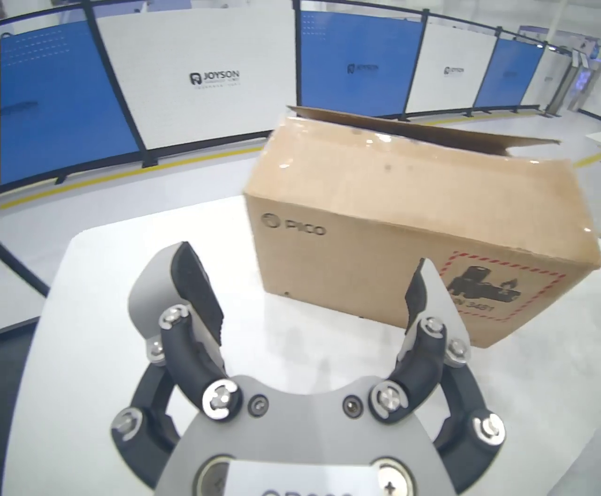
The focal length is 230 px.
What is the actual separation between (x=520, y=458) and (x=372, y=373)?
0.527 ft

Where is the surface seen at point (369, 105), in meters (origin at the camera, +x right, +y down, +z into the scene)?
(0.723, -1.604, 2.471)

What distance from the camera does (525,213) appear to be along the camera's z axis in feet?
0.593

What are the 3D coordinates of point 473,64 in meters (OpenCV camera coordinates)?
(2.069, -2.258, 2.525)

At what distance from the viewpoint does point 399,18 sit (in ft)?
6.499

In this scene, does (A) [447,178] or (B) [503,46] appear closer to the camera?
(A) [447,178]

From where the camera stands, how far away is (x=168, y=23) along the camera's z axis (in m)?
1.451

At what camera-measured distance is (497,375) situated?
0.245m

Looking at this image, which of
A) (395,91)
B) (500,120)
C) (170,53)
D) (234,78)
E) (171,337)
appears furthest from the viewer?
(500,120)

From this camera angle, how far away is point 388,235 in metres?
0.189

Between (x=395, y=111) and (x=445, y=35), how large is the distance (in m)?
0.888

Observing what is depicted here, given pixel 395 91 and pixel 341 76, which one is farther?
pixel 395 91

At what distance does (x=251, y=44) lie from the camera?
1.739 m

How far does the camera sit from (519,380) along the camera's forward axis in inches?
9.43

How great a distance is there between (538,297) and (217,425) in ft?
0.890

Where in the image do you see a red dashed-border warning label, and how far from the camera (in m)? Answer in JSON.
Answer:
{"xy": [500, 289], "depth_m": 0.195}

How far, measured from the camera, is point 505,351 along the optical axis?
265 mm

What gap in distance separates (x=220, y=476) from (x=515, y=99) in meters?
5.035
